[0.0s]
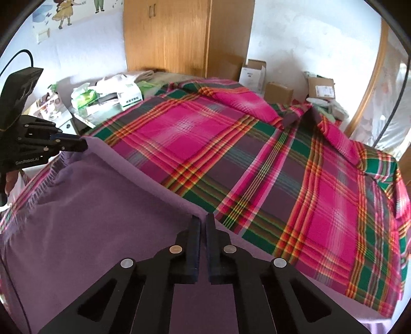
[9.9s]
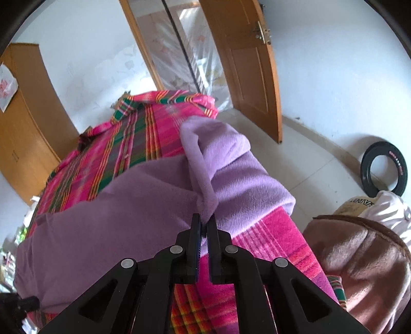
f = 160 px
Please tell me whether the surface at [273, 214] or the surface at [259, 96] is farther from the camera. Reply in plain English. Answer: The surface at [259, 96], I'd say.
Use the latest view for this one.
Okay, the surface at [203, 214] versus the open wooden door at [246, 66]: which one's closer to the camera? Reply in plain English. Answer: Should be the surface at [203, 214].
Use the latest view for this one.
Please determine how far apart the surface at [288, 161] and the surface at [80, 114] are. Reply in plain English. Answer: Estimated: 195.2 cm.
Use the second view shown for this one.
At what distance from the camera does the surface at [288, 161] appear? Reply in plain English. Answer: Somewhere near 106.5 cm.
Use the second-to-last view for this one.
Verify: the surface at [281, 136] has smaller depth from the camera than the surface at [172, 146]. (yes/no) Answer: No.
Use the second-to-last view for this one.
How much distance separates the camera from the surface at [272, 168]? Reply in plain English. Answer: Approximately 20.0 cm.
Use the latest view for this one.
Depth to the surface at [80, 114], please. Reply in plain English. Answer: Somewhere near 115.3 cm.
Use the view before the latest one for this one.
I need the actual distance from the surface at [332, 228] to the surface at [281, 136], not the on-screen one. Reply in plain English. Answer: Somewhere around 17.4 cm.
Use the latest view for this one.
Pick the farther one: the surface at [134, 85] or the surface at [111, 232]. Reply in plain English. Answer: The surface at [134, 85] is deeper.
